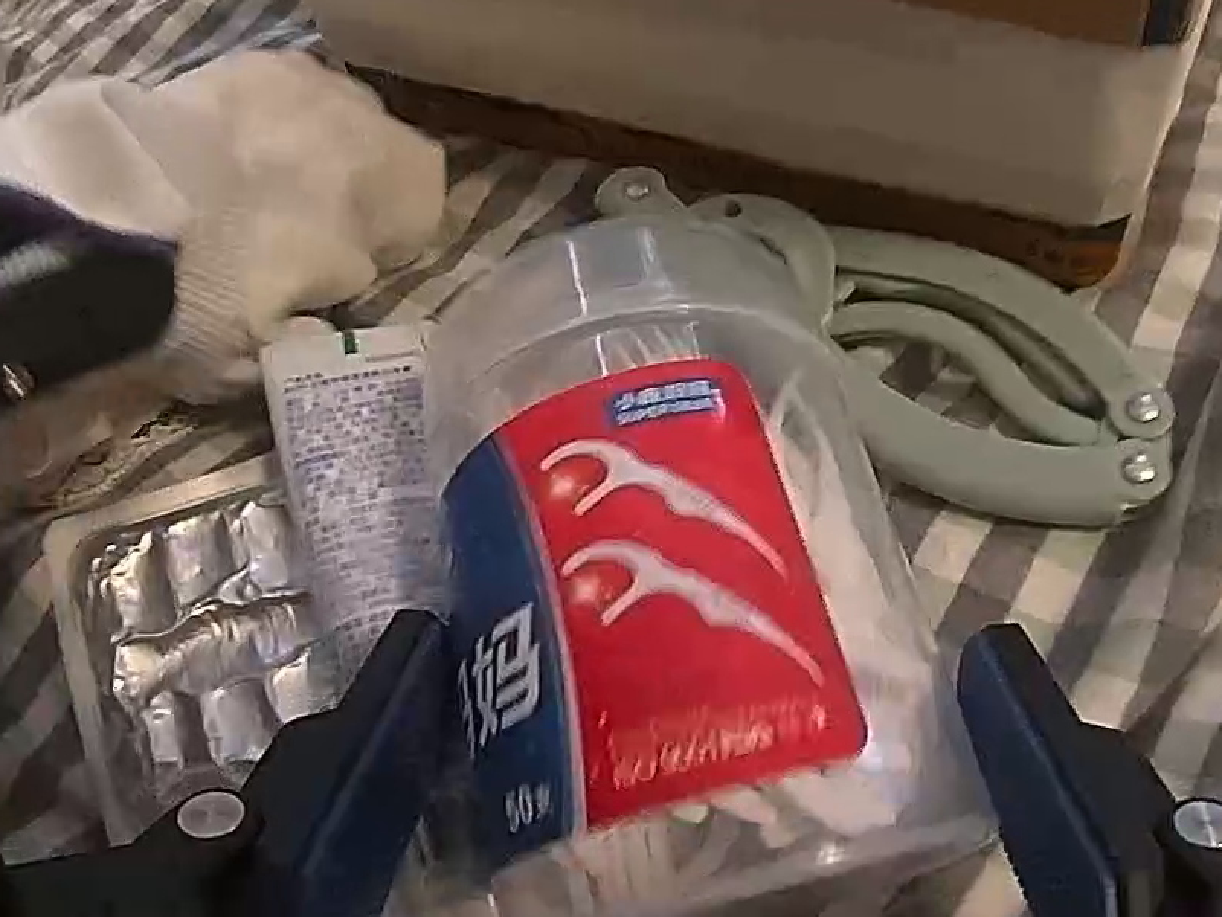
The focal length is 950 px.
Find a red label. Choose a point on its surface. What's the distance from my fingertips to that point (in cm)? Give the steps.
Where the fingertips would meet: pixel (720, 650), depth ≈ 12.9 cm
Red label: pixel (707, 667), depth ≈ 9.1 cm
Forward = object depth - fingertip depth = 9.1 - 12.9 = -3.8 cm
Right of the fingertips ≈ -0.2 cm
Down from the fingertips ≈ -0.9 cm
Straight-line distance = sqrt(forward^2 + right^2 + down^2) = sqrt((-3.8)^2 + (-0.2)^2 + (-0.9)^2) = 3.9 cm
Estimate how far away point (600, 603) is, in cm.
9.6
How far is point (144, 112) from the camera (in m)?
0.144
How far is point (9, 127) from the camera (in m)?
0.124
